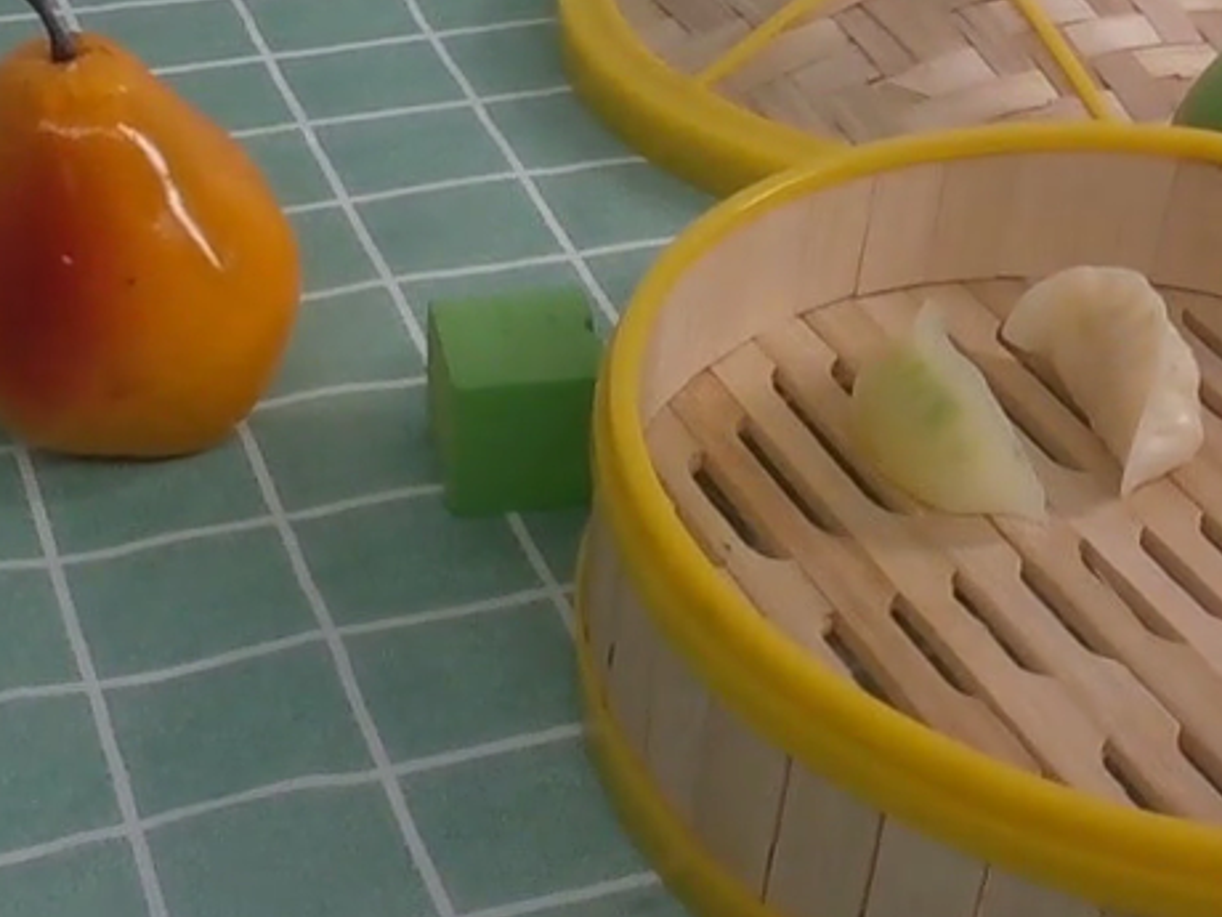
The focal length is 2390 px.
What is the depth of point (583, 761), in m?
0.449
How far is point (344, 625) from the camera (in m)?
0.476
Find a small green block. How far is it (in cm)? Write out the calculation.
Location: (514, 346)
Edge pixels: (512, 294), (519, 509)
Apparent span = √((519 − 512)² + (509 − 294)²) = 215 px
Physical span ≈ 4.6 cm
Distance from the camera = focal length × physical span / apparent span = 2390 × 4.6 / 215 = 51.1 cm
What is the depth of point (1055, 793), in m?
0.356
